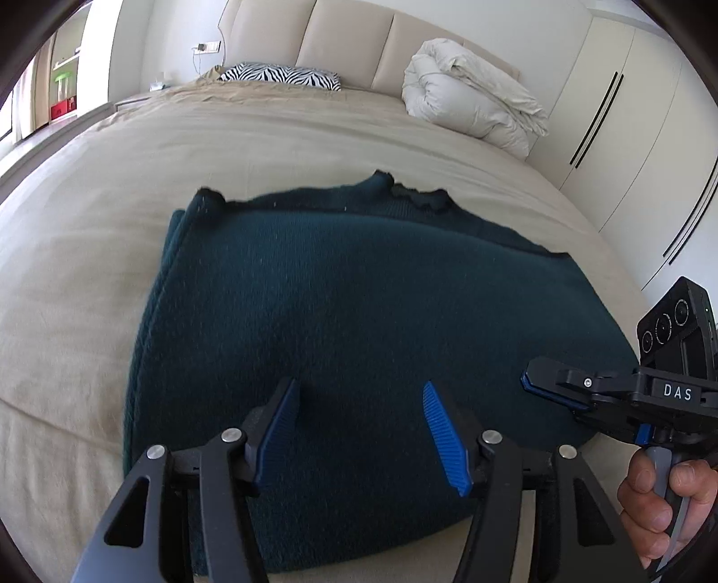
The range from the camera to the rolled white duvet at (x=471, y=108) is 85.6 cm.
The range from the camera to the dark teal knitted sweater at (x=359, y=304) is 16.2 cm.
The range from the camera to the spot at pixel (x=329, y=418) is 11.9 cm.
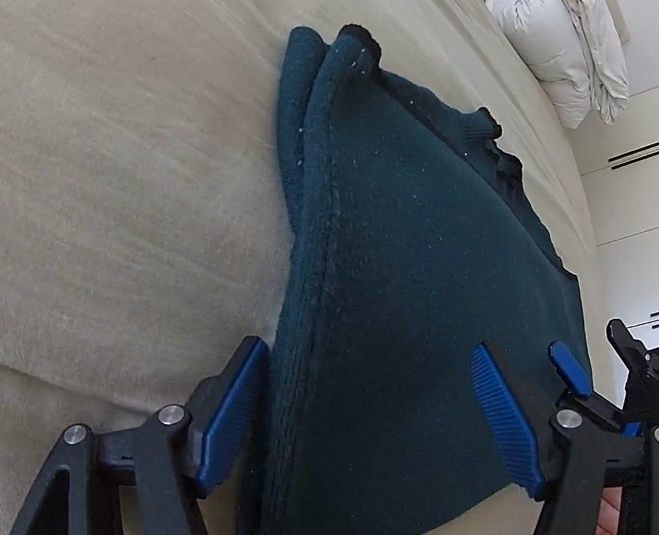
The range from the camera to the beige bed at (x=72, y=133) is 7.5 cm.
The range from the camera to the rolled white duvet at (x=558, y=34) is 82.2 cm.
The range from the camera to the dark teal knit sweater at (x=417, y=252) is 16.8 cm.
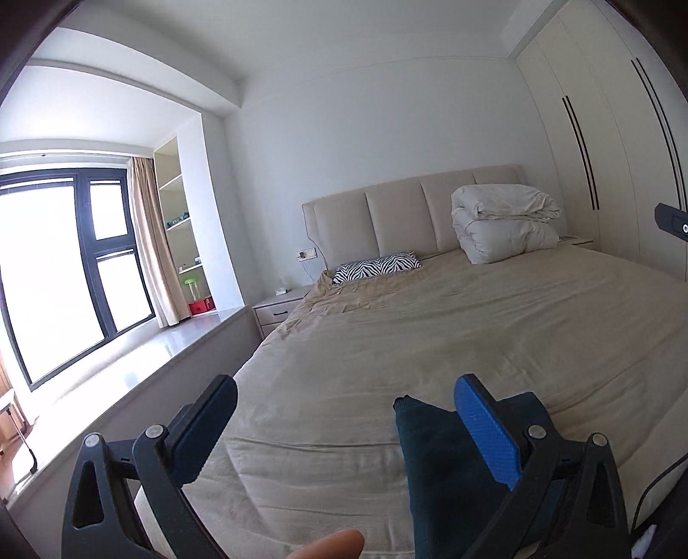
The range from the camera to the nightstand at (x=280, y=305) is 209.5 cm.
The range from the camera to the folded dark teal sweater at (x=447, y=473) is 30.0 cm.
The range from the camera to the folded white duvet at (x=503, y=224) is 129.2 cm.
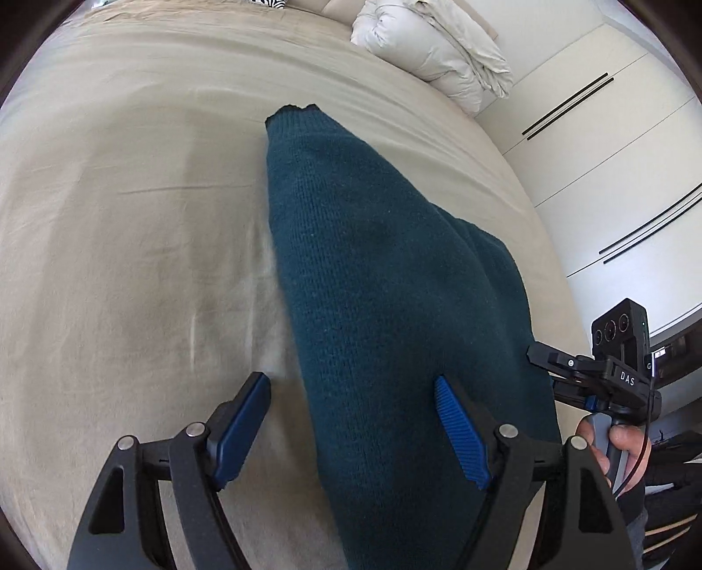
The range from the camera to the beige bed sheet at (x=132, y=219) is 10.5 cm.
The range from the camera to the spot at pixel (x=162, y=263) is 10.9 cm.
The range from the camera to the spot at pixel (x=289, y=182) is 14.5 cm.
